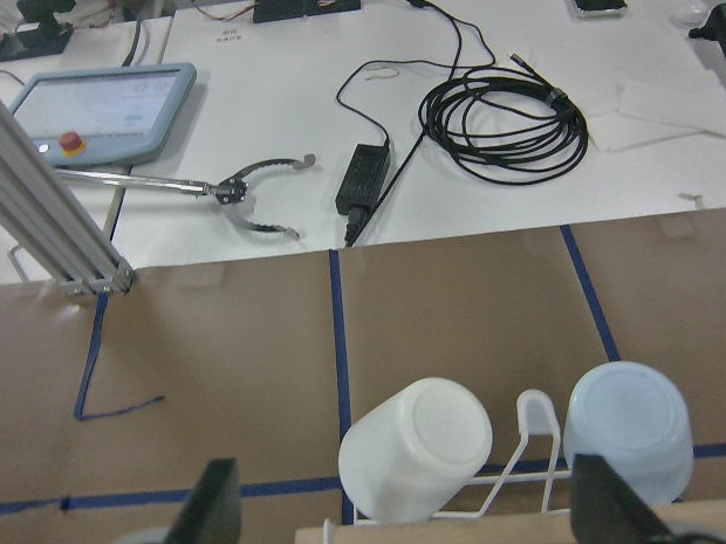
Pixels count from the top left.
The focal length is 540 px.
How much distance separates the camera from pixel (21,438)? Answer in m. 0.482 metres.
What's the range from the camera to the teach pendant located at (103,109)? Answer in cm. 82.5 centimetres.
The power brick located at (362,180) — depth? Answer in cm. 68.4 centimetres.
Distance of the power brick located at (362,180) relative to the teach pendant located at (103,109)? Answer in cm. 43.8 centimetres.
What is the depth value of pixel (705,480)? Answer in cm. 40.6 centimetres.
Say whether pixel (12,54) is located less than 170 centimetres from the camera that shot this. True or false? True.
